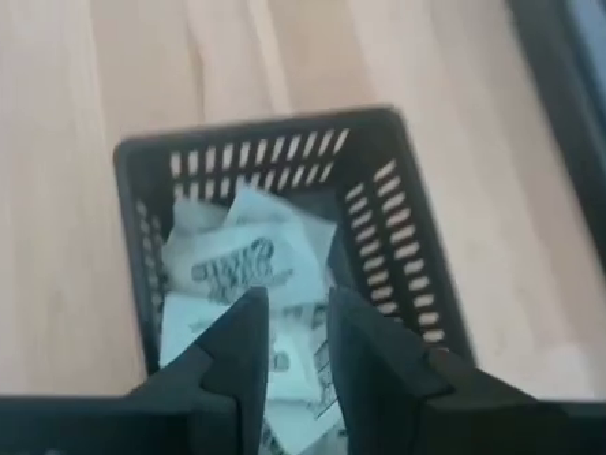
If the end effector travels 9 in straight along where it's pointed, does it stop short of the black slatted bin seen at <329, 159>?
No.

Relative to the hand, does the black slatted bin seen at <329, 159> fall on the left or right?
Right.

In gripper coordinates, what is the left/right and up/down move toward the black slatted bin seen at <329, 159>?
Right by 1.0 in / up by 0.9 in.

